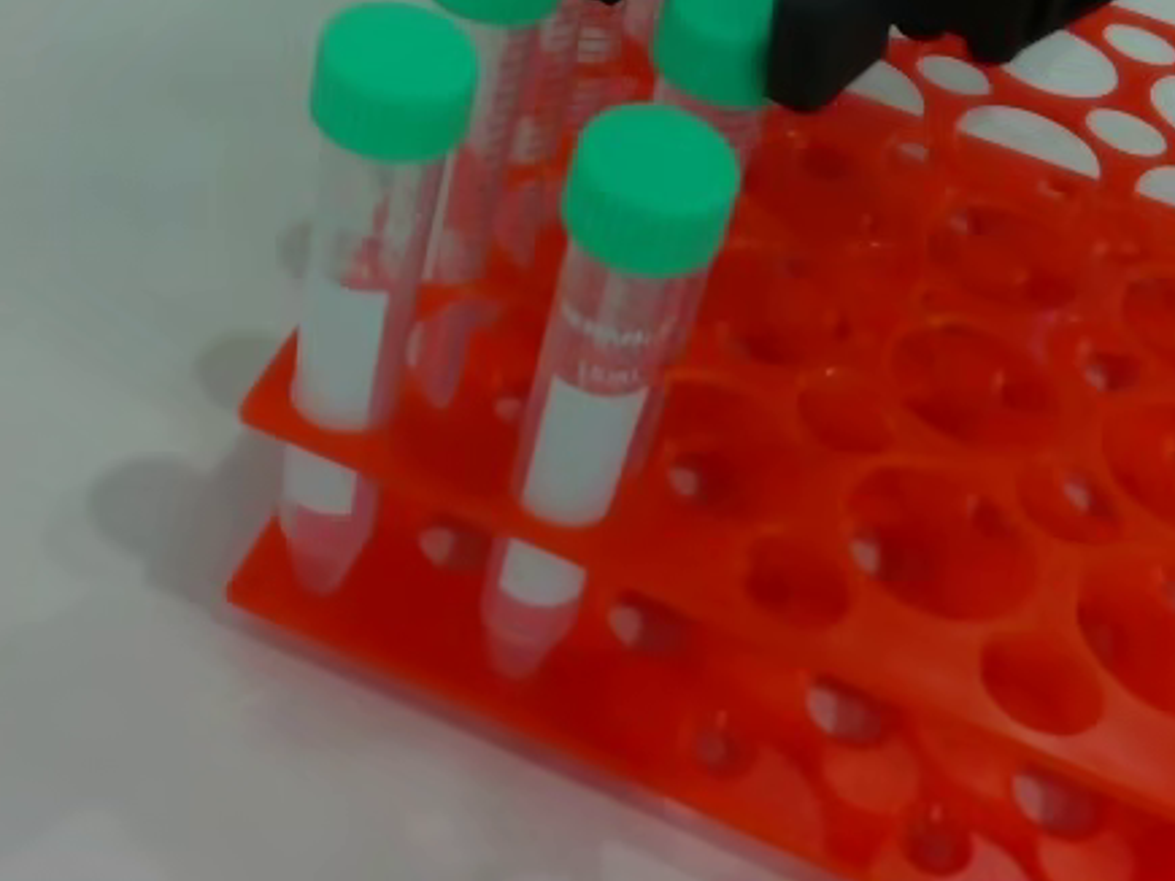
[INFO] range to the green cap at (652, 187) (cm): 19.9
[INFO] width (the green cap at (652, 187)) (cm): 2.0
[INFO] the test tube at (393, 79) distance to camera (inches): 8.1
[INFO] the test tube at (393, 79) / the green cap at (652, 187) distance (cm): 3.6
